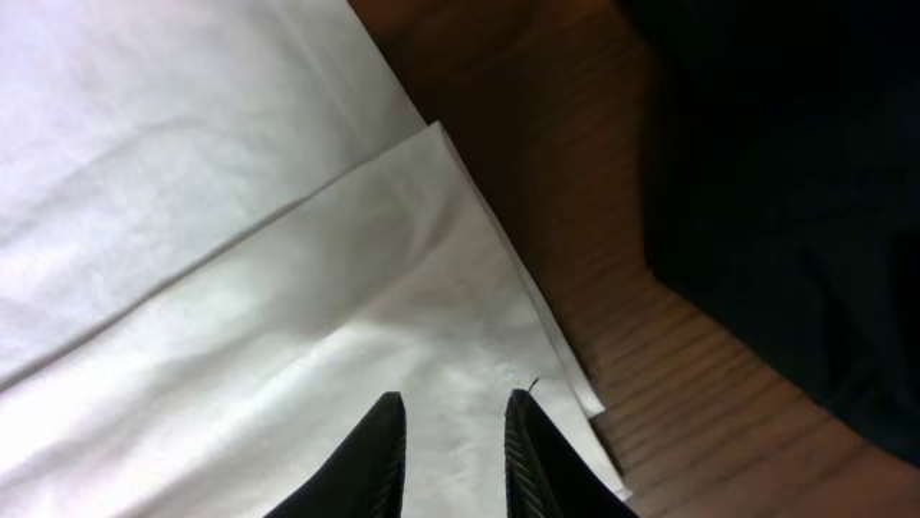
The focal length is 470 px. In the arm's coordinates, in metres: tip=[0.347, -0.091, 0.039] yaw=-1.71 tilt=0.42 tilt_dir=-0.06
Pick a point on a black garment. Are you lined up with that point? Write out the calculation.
Black garment: at (784, 202)
Where the gripper would land: (461, 368)
Gap right in the picture ≈ 0.077 m
Gap up in the picture ≈ 0.048 m
Picture right, in the arm's axes = (cos(yaw), sin(yaw)) = (cos(-1.71), sin(-1.71)) = (-0.139, -0.990)
Picture up, in the arm's axes = (-sin(yaw), cos(yaw)) = (0.990, -0.139)
Move = gap right × picture right + gap up × picture up = 0.077 × (-0.139, -0.990) + 0.048 × (0.990, -0.139) = (0.037, -0.083) m
Target = tip + move = (0.347, -0.091) + (0.037, -0.083) = (0.384, -0.174) m
Distance to move = √(0.037² + (-0.083)²) = 0.091 m
Lined up (within 0.02 m)? 0.091 ≥ 0.02, so no
